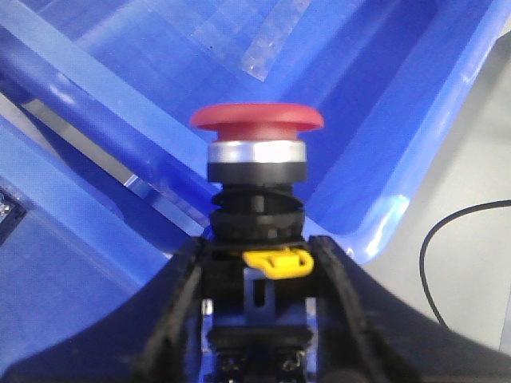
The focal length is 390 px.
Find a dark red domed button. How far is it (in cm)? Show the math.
Position in the image: (236, 121)
Opposite edges: (190, 122), (323, 120)
Size in pixels = √((323 - 190)² + (122 - 120)²) = 133 px
True size ≈ 3.8 cm
Distance = focal length · true size / size in pixels = 390 · 3.8 / 133 = 11.1 cm
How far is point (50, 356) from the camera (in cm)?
6.1
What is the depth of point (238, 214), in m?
0.11
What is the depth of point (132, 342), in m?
0.07
